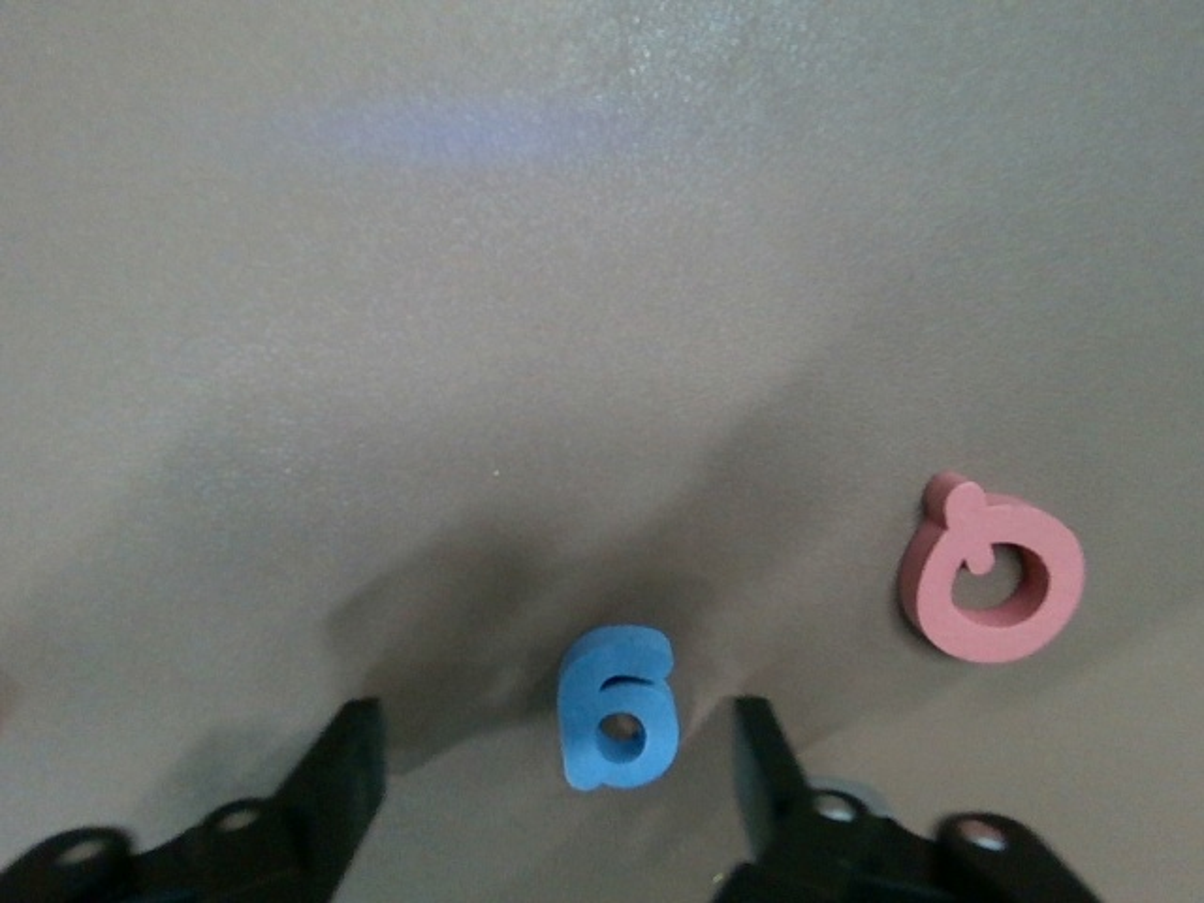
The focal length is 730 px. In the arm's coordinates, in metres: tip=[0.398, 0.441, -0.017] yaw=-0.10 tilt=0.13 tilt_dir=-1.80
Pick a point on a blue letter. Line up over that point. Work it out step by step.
Blue letter: pixel (619, 706)
Where the gripper would land: (558, 719)
Gap right in the image ≈ 0.014 m
Gap up in the image ≈ 0.015 m
Image right, in the arm's axes = (cos(yaw), sin(yaw)) = (cos(-0.10), sin(-0.10)) = (0.995, -0.100)
Image up, in the arm's axes = (-sin(yaw), cos(yaw)) = (0.100, 0.995)
Move = gap right * image right + gap up * image up = 0.014 * (0.995, -0.100) + 0.015 * (0.100, 0.995) = (0.015, 0.014) m
New position = tip + move = (0.398, 0.441) + (0.015, 0.014) = (0.413, 0.455) m
Distance to move = sqrt(0.015^2 + 0.014^2) = 0.021 m
Lined up already (within 0.02 m)? 0.021 >= 0.02, so no
